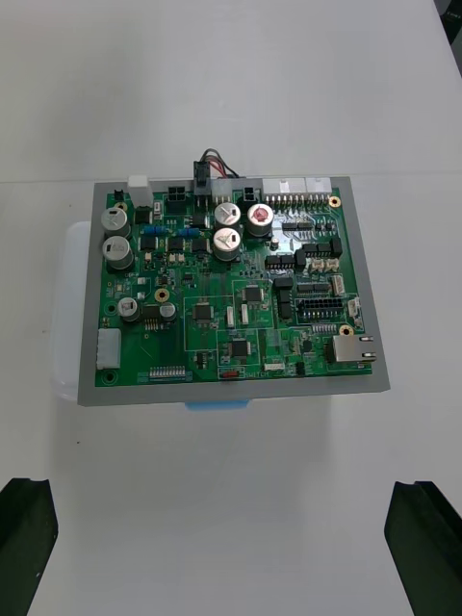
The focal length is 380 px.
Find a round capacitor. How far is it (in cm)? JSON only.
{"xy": [225, 244], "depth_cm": 24.5}
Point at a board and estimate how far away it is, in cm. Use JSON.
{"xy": [209, 330], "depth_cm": 24.2}
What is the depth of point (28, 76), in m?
0.514
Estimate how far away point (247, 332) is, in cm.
24.2
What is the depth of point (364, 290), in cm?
25.2
